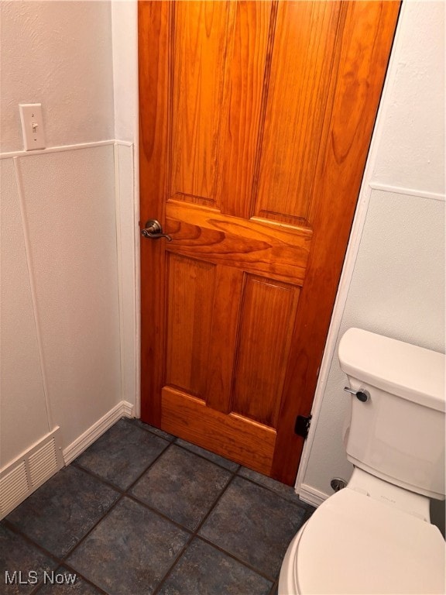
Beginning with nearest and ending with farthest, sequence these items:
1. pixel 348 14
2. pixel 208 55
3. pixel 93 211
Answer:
pixel 348 14 < pixel 208 55 < pixel 93 211

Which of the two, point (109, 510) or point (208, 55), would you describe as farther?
point (109, 510)

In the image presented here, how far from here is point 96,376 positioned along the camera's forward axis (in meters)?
1.71

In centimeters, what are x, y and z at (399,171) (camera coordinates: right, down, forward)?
(44, -32, 109)

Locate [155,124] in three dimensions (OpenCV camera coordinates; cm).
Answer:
(-21, -55, 137)

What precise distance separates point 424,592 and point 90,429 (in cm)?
128

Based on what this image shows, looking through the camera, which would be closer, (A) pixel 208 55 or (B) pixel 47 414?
(A) pixel 208 55

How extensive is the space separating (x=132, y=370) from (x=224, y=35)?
1272mm

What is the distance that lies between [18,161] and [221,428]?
1.18 meters

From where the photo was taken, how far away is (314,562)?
0.96 meters

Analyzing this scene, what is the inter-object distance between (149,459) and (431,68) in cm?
159

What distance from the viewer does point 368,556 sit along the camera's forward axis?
0.98 m

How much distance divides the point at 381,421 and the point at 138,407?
109 centimetres

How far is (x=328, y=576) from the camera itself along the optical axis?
0.94 metres

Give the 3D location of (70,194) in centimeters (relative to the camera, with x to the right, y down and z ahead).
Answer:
(-48, -32, 134)

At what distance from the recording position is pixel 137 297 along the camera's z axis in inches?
65.4

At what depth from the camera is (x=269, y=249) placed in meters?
1.35

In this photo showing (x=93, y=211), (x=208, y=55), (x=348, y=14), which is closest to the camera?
(x=348, y=14)

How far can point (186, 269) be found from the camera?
1532 mm

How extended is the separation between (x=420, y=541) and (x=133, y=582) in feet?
2.76

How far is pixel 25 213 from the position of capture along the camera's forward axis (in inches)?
48.1

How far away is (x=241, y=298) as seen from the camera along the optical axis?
4.81 ft

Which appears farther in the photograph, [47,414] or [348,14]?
[47,414]
